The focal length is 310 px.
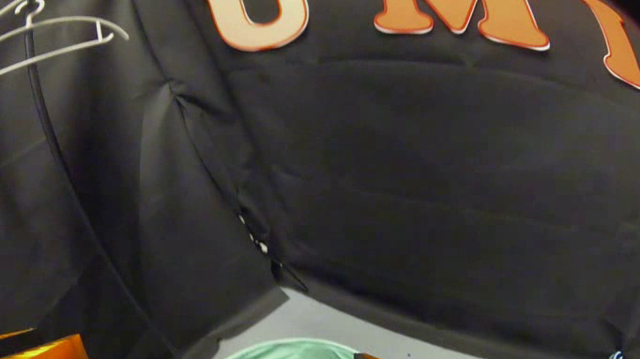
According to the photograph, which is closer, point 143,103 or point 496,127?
point 496,127

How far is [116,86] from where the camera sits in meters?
0.697

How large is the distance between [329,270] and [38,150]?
0.971 metres

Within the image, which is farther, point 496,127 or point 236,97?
point 236,97

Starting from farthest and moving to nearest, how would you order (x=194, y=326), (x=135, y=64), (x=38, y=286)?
(x=194, y=326) → (x=135, y=64) → (x=38, y=286)

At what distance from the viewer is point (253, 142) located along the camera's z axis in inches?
34.65

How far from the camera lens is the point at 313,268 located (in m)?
0.968

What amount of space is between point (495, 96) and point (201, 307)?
1127 millimetres

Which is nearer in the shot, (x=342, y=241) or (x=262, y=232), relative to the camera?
(x=342, y=241)

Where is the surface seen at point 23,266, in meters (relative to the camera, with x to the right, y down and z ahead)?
(-0.766, 0.207, 0.466)

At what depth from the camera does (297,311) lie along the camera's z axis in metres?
0.942

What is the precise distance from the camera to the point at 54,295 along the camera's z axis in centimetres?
52.5

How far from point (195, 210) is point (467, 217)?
787 millimetres

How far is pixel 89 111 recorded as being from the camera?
636mm

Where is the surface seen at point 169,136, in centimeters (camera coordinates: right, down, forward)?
(-45.1, -17.0, 84.0)

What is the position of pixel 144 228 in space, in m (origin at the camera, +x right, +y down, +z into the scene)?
(-0.520, 0.146, 0.773)

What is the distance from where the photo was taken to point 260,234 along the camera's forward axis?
1.041 metres

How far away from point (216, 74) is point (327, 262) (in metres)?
0.751

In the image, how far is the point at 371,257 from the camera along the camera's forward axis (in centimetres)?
82.8

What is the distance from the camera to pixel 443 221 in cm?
67.5

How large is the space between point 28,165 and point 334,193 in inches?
32.98

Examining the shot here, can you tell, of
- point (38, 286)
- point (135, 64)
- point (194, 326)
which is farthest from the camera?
point (194, 326)

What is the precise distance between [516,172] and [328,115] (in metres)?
0.456
